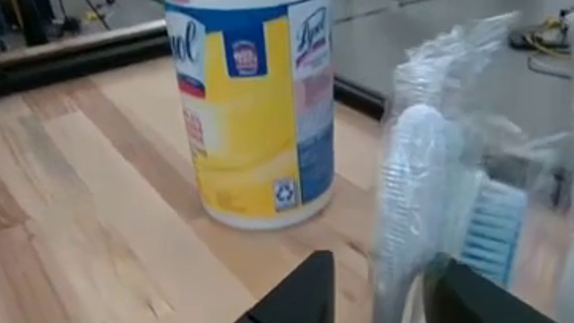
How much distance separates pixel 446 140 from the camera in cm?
10.6

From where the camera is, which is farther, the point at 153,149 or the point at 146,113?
the point at 146,113

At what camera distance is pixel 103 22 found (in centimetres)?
397.3

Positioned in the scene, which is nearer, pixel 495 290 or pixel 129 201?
pixel 495 290

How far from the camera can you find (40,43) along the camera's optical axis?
1500 mm

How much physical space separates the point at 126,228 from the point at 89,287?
0.062 meters

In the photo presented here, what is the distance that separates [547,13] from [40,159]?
4.073 meters

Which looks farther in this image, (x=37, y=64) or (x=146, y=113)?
(x=37, y=64)

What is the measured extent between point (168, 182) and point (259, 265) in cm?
13.9

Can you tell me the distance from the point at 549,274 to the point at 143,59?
587mm

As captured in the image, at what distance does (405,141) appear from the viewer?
105 millimetres

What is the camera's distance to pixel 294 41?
0.315 metres

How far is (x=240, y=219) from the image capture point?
1.232ft

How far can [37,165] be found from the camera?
1.620 ft

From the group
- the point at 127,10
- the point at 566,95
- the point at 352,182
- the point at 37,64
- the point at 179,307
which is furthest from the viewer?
the point at 127,10

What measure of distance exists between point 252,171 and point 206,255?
2.69 inches

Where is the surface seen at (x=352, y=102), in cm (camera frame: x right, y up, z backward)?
(7.2, 6.3, -55.5)

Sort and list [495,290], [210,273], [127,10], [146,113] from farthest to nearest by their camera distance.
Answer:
[127,10] → [146,113] → [210,273] → [495,290]

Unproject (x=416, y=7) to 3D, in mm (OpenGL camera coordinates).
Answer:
(1035, 1227, -4088)

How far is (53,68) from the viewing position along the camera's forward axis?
0.674 m

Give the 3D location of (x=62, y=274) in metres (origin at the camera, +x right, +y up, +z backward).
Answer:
(-0.150, -0.077, -0.358)

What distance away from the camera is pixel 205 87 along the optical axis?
0.329 meters

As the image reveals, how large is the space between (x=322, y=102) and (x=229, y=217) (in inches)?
4.26
